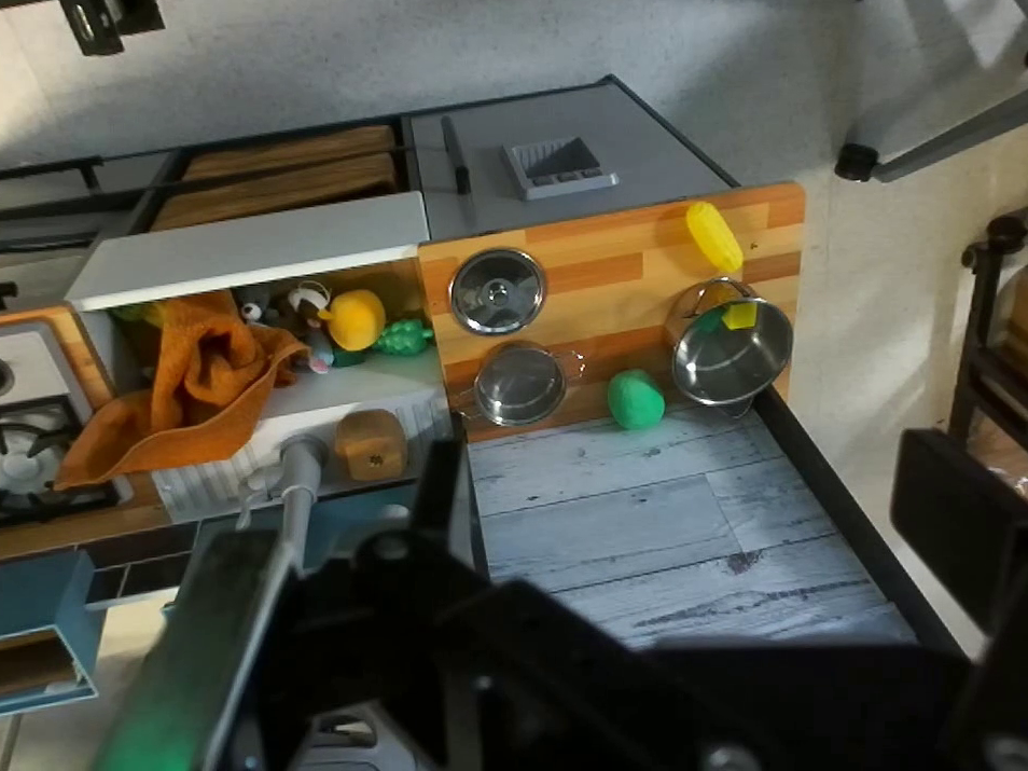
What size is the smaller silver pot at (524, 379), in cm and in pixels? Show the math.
True size ~ 9.4 cm
Edges: (480, 370), (564, 397)
Size in pixels = sqrt((564 - 480)**2 + (397 - 370)**2) = 88 px
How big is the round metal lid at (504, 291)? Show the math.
True size ~ 9.4 cm
Edges: (449, 291), (544, 291)
Size in pixels = 544 - 449 = 95 px
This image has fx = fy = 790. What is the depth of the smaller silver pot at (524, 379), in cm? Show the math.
Depth = focal length * true size / size in pixels = 790 * 9.4 / 88 = 84.4 cm
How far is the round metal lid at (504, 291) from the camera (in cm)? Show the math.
Depth = focal length * true size / size in pixels = 790 * 9.4 / 95 = 78.2 cm
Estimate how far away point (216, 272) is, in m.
0.78
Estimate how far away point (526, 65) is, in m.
1.26
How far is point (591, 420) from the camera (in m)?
0.89
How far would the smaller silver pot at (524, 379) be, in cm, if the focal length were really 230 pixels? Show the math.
Depth = focal length * true size / size in pixels = 230 * 9.4 / 88 = 24.6 cm
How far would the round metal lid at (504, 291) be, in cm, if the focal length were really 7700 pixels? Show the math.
Depth = focal length * true size / size in pixels = 7700 * 9.4 / 95 = 761.9 cm
